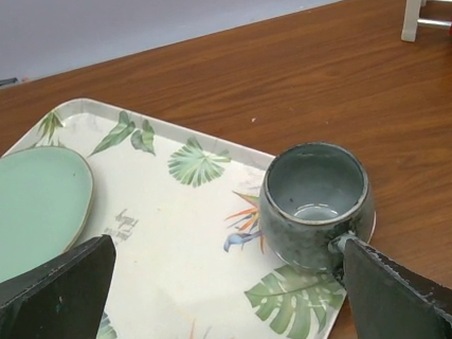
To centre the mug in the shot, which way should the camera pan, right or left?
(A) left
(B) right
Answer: (B)
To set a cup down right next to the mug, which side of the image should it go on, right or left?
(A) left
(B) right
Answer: (B)
